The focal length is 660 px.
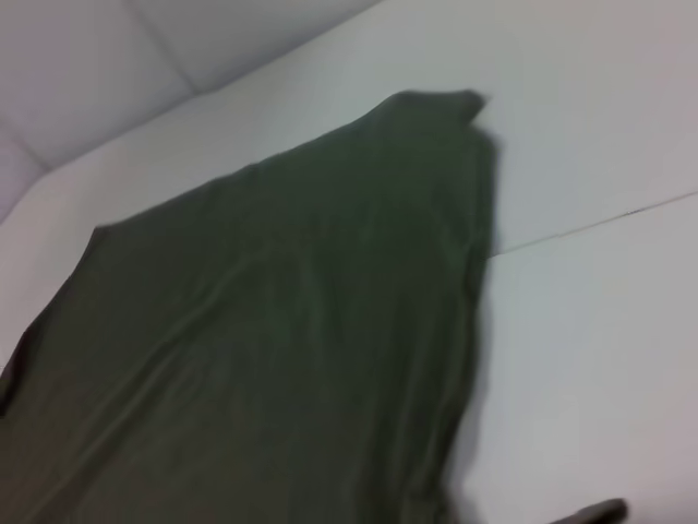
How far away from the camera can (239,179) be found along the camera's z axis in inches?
27.64

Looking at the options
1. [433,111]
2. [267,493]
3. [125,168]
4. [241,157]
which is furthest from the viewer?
[125,168]

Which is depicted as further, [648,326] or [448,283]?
[448,283]

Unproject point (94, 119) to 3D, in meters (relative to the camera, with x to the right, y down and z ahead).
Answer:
(-0.430, -0.240, 1.097)

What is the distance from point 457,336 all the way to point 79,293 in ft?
1.623

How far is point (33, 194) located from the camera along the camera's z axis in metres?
1.140

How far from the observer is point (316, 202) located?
56.8cm

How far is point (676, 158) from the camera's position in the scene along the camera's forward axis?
378mm

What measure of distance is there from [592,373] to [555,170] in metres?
0.166

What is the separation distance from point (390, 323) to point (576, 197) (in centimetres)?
13.5

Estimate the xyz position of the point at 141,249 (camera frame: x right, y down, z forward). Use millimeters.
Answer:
(-228, -17, 707)

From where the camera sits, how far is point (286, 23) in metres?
0.899

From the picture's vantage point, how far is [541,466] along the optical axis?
0.934 feet

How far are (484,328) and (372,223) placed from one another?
0.528ft

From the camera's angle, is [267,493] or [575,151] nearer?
[267,493]

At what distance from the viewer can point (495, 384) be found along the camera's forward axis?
0.328 meters

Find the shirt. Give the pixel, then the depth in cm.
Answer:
[273, 328], 46.6 cm

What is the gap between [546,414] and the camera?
301 millimetres
